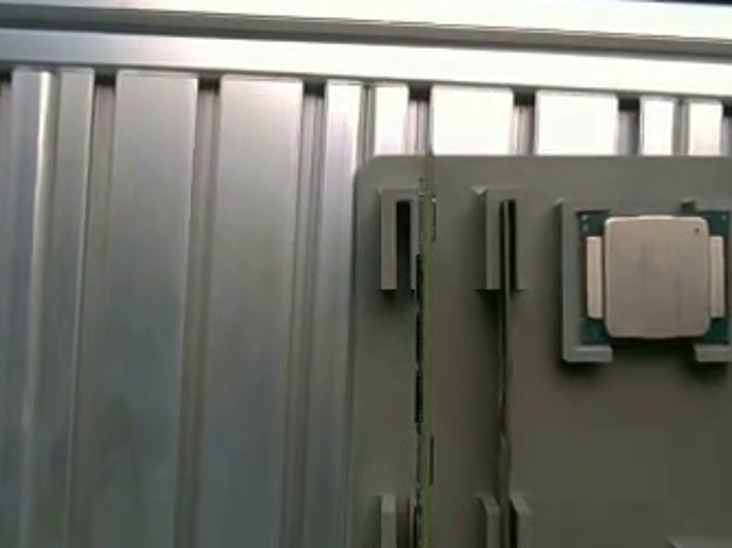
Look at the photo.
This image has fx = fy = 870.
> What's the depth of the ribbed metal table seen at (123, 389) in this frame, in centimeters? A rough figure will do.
32 centimeters
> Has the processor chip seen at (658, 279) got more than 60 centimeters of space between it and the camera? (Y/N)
N
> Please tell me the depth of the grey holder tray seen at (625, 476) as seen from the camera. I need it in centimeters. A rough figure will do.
31 centimeters
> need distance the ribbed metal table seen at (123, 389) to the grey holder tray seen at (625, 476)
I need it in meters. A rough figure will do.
0.19 meters
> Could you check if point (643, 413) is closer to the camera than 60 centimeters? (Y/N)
Y
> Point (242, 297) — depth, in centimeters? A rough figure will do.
33 centimeters
